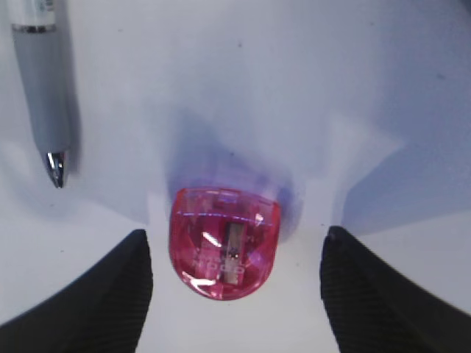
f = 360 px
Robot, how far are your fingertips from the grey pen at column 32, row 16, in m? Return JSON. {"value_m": 0.089}
